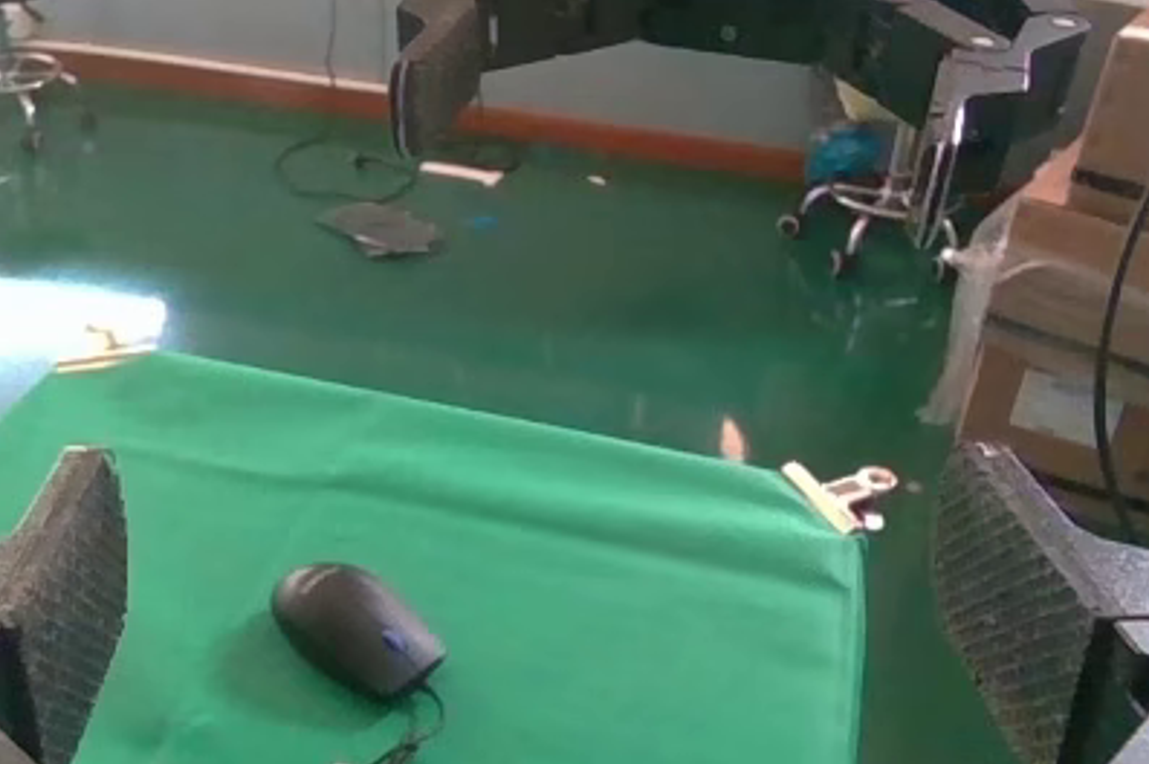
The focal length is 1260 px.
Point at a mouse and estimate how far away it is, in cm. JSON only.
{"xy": [354, 629], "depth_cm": 69.1}
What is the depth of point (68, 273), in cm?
251.9
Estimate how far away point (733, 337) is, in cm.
245.6
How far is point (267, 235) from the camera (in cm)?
271.3
